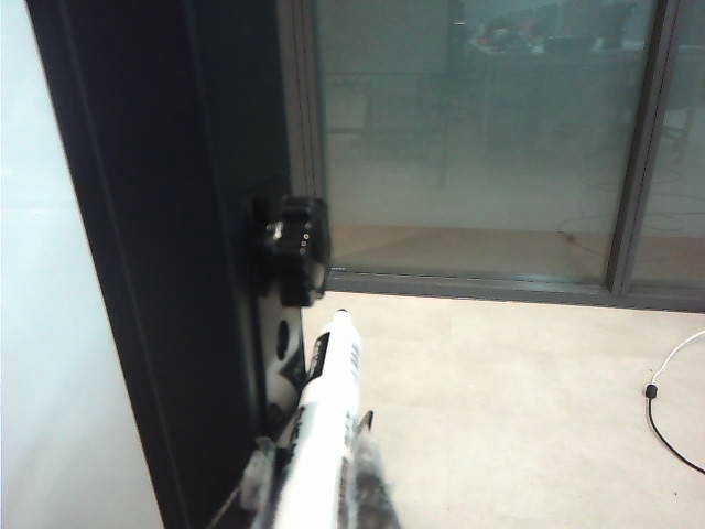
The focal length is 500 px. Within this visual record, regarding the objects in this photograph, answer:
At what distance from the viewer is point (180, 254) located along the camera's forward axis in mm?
86

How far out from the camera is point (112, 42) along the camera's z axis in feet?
0.24

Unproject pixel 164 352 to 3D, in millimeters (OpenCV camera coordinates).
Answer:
(-37, 17, 96)

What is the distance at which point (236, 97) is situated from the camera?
0.270 ft

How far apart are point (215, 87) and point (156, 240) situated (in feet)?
0.09

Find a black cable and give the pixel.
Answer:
[651, 414]

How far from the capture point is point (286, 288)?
0.10 metres

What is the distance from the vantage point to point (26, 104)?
3.60 inches

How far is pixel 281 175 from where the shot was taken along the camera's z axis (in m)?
0.10

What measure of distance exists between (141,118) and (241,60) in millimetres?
19

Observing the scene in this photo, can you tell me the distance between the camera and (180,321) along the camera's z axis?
3.62 inches

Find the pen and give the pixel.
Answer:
(328, 408)

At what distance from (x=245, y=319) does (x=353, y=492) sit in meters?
0.04

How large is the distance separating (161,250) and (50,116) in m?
0.03

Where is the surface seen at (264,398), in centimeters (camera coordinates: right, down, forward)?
(-1.9, 2.7, 10.0)

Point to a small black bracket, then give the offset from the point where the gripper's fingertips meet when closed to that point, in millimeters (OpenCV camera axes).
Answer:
(288,248), offset (-4, -40, -6)

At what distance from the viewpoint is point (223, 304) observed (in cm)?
8.8
